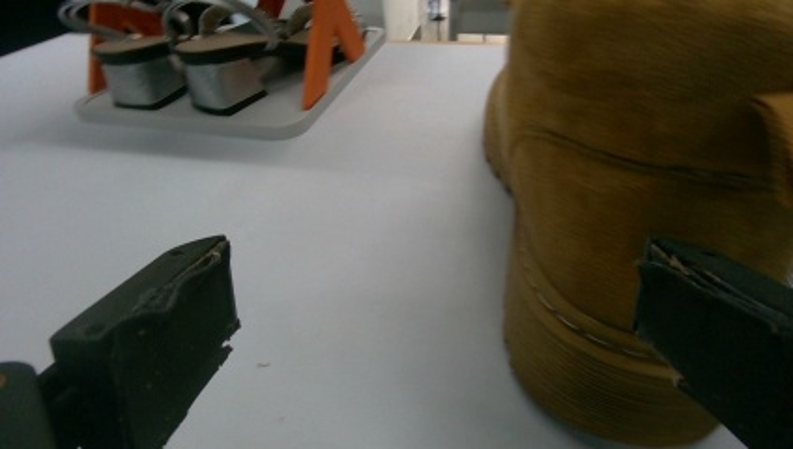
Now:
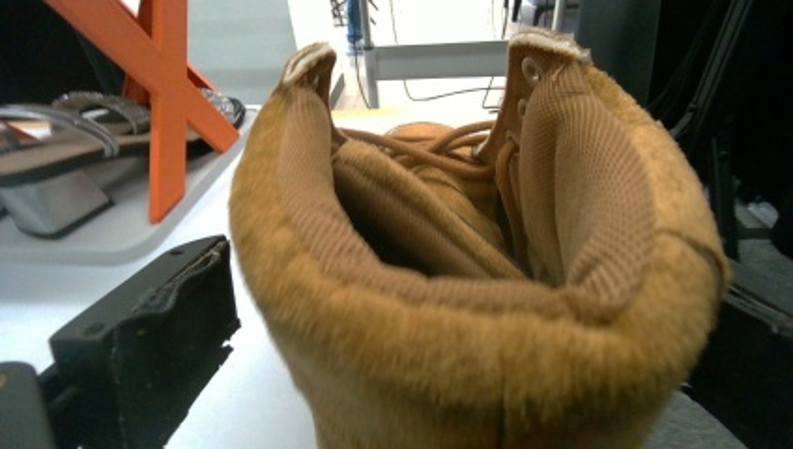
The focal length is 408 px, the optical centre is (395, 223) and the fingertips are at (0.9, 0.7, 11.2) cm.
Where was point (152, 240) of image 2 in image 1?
[303, 123]
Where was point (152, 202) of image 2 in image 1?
[306, 92]
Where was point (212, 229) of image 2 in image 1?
[351, 121]
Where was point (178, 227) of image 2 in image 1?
[320, 117]
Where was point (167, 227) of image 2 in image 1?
[313, 115]
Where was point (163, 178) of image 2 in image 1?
[314, 74]
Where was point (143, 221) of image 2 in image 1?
[294, 108]
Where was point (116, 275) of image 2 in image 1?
[276, 149]
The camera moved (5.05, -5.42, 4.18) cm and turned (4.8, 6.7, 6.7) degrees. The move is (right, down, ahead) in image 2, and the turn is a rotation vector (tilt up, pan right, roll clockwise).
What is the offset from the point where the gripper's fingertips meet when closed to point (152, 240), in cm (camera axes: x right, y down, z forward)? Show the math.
Same point in image 1: (303, 123)
Lens distortion: small
Corrected for the turn = (303, 123) rotated by (-4.8, -6.7, -6.7) degrees = (244, 170)
Parallax in x = 244 - 152 = 92 px
Pixels from centre = 244 - 395 = -151 px
Depth = (focal length * move right - pixels from centre * move ahead) / parallax = (408 * 5.05 - (-151) * 4.18) / 92 = (2060.4 - (-631.18)) / 92 = 2691.58 / 92 = 29.3 cm
Right of the camera: about -17.7 cm
Down from the camera: about 1.2 cm
Offset = (right, down, depth) - fingertips = (-17.7, 1.2, 29.3) - (0.9, 0.7, 11.2) = (-18.6, 0.5, 18.1) cm
Between the fingers? no
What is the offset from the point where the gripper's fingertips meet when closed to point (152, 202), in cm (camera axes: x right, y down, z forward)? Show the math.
Same point in image 1: (306, 92)
Lens distortion: small
Corrected for the turn = (306, 92) rotated by (-4.8, -6.7, -6.7) degrees = (244, 139)
Parallax in x = 244 - 152 = 92 px
Pixels from centre = 244 - 395 = -151 px
Depth = (focal length * move right - pixels from centre * move ahead) / parallax = (408 * 5.05 - (-151) * 4.18) / 92 = (2060.4 - (-631.18)) / 92 = 2691.58 / 92 = 29.3 cm
Right of the camera: about -17.7 cm
Down from the camera: about -1.5 cm
Offset = (right, down, depth) - fingertips = (-17.7, -1.5, 29.3) - (0.9, 0.7, 11.2) = (-18.6, -2.2, 18.1) cm
Between the fingers? no
